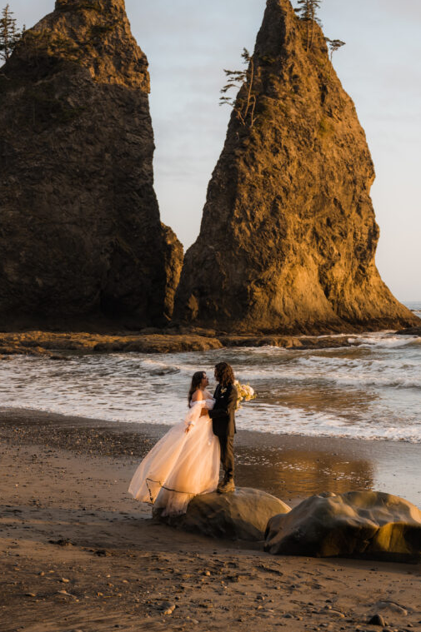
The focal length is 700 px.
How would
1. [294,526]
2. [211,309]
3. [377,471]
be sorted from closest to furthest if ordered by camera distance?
[294,526], [377,471], [211,309]

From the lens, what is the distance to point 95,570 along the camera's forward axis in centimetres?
571

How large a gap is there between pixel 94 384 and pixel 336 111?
146 ft

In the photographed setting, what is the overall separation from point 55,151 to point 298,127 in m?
19.4

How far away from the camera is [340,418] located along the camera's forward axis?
1587 centimetres

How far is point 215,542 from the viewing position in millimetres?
7259

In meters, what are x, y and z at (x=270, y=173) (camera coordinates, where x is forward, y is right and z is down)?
(53.06, 4.57, -10.87)

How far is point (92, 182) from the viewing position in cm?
5430

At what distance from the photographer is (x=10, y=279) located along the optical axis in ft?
169

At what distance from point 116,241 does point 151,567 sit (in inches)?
1974

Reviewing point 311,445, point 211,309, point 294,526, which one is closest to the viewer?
point 294,526

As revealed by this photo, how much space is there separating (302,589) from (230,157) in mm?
48931

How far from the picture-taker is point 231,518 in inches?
293

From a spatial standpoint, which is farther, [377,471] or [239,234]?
[239,234]

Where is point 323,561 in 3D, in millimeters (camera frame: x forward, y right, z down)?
(6608, 1041, 2279)

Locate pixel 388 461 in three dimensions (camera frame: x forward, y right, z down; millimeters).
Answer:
(11327, 2836, 2318)

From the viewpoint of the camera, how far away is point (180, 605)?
197 inches

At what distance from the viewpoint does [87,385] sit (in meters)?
21.7

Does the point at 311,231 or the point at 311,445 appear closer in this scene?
the point at 311,445

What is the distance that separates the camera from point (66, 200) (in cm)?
5341

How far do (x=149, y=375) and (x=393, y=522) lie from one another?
18514 millimetres

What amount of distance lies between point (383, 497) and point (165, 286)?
5188 cm

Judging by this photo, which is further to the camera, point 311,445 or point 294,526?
point 311,445
